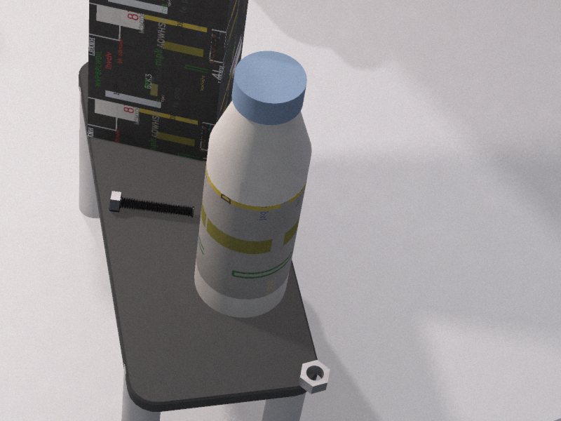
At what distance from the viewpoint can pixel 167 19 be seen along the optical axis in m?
0.685

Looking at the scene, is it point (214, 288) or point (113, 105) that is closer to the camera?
point (214, 288)

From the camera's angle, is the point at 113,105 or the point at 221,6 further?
the point at 113,105

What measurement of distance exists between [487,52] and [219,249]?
37.5 cm

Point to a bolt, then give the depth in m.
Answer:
(141, 205), 0.726 m

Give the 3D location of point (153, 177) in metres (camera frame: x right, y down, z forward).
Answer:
(-0.064, -0.017, 0.746)

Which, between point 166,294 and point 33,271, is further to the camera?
point 33,271

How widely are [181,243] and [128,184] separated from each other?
0.045 meters

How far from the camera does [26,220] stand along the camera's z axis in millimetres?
846

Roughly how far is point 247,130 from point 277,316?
0.123 metres

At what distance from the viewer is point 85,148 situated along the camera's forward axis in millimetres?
808

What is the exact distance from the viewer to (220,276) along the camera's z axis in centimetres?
67.7

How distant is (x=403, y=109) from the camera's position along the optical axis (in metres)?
0.936

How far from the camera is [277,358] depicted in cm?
68.5

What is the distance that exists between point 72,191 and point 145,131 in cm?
13.2

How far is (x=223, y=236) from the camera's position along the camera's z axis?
25.79 inches

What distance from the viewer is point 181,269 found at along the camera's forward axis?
2.334 feet

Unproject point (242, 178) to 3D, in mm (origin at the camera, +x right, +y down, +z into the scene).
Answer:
(-16, -14, 622)
